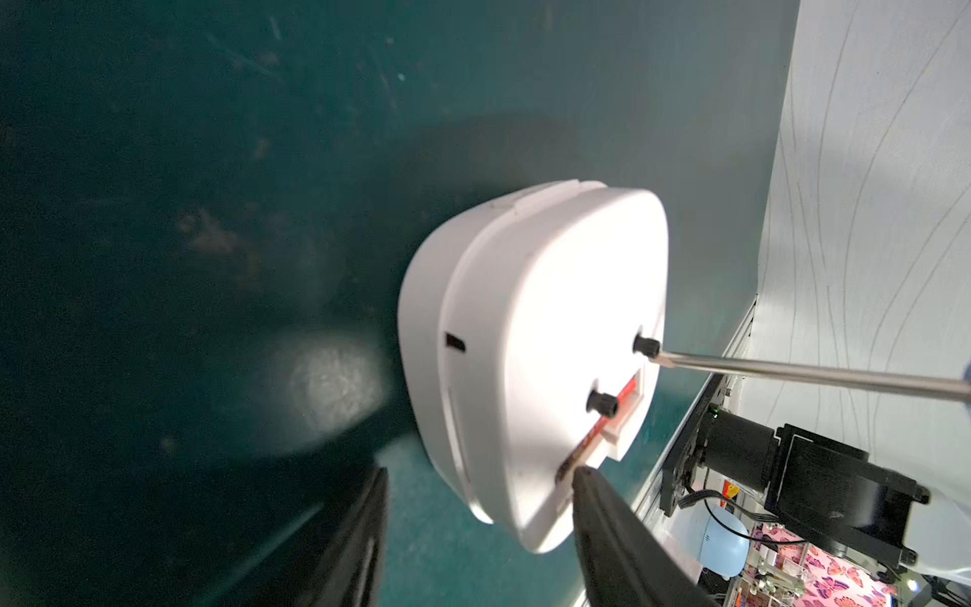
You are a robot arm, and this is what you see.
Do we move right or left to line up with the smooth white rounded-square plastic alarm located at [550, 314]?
right
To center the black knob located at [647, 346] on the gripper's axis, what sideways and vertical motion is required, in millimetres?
right 52 mm and up 26 mm
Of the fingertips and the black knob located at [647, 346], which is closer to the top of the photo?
the black knob located at [647, 346]
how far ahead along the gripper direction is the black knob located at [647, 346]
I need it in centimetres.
2.7 cm
